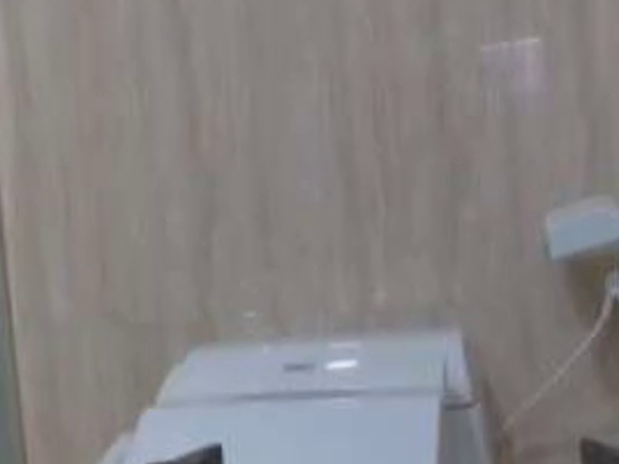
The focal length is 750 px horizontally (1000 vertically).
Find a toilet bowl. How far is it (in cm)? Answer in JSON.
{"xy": [356, 444], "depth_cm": 84.2}
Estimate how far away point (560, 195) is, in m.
1.16
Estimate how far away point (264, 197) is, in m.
1.22
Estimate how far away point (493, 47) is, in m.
1.16
